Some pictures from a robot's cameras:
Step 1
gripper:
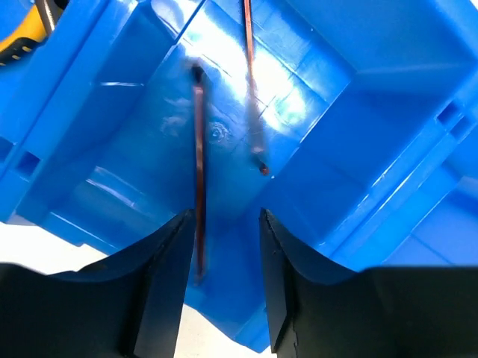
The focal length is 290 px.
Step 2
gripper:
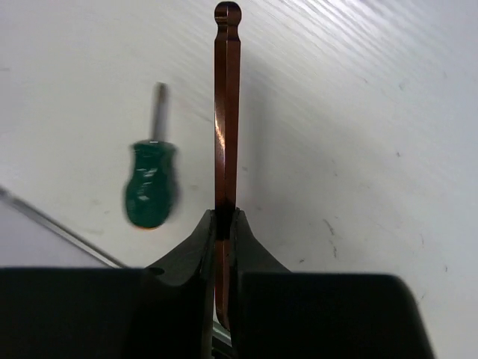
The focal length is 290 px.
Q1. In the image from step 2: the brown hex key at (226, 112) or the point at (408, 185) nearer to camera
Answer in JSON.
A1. {"answer": "brown hex key at (226, 112)"}

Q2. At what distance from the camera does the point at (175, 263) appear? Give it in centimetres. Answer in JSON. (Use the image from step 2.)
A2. {"answer_cm": 8.1}

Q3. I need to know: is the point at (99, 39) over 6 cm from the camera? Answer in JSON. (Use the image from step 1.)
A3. {"answer": true}

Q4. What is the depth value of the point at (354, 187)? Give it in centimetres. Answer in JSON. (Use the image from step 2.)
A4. {"answer_cm": 19.6}

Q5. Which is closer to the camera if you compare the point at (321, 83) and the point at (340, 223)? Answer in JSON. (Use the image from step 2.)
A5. {"answer": "point at (321, 83)"}

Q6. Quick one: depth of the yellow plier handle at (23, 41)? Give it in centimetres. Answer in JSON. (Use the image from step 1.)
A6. {"answer_cm": 18.6}

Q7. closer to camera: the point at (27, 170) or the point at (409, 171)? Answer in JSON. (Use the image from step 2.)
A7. {"answer": "point at (409, 171)"}

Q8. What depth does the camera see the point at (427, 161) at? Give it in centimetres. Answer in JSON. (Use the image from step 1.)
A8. {"answer_cm": 14.7}

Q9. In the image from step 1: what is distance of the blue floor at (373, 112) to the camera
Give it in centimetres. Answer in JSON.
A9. {"answer_cm": 18.9}

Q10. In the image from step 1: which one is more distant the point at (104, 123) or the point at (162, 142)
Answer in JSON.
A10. {"answer": "point at (162, 142)"}

